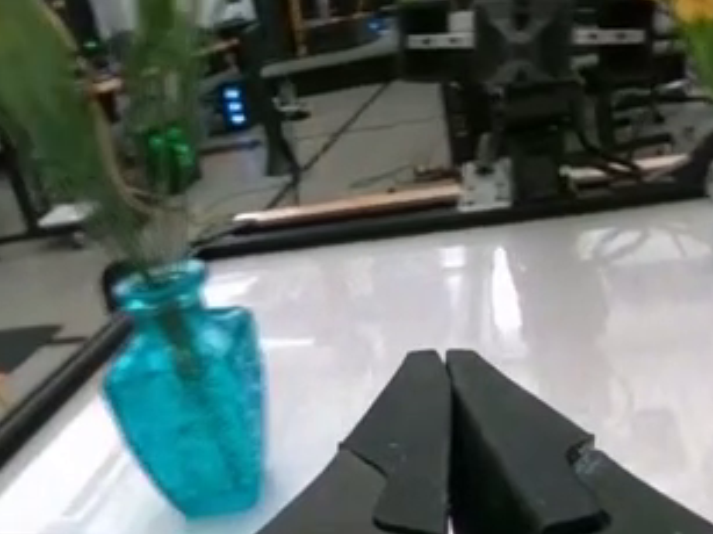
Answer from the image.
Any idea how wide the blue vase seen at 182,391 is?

80 mm

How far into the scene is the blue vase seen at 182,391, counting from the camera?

374 mm

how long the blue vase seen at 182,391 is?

133 mm

